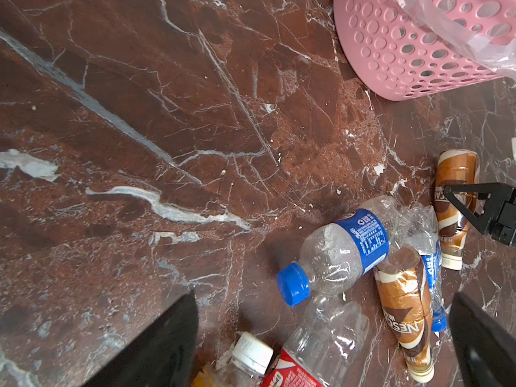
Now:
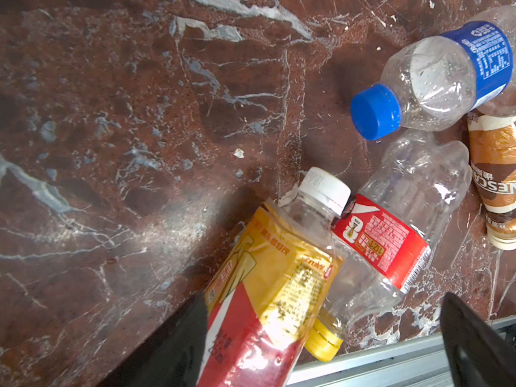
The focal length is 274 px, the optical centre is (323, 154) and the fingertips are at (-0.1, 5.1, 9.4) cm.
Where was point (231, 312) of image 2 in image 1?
out of view
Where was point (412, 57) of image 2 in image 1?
[317, 242]
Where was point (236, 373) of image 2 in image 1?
out of view
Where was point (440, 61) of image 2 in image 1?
[334, 247]
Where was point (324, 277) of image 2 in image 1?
out of view
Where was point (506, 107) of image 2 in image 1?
[393, 265]
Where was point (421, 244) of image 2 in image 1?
out of view
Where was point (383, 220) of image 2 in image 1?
[297, 375]
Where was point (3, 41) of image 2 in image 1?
[33, 269]
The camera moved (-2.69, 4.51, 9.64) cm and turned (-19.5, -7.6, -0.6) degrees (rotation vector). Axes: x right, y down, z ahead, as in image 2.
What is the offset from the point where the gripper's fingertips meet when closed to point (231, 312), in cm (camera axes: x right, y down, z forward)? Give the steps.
Match in image 1: out of view, so can't triangulate
Depth: about 13.2 cm
Right of the camera: about -4.4 cm
Down from the camera: about 7.1 cm
Offset = (right, down, depth) - fingertips = (-4.4, 7.1, 13.2) - (-0.1, 5.1, 9.4) = (-4.3, 2.0, 3.8) cm
Between the fingers? no
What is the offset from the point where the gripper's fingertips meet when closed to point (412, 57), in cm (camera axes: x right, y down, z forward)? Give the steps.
Match in image 1: (317, 242)
Lens distortion: small, but non-square pixels can throw off triangulation
Depth: about 17.6 cm
Right of the camera: about 5.7 cm
Down from the camera: about -5.8 cm
Offset = (right, down, depth) - fingertips = (5.7, -5.8, 17.6) - (-0.1, 5.1, 9.4) = (5.8, -10.9, 8.2) cm
Between the fingers? no
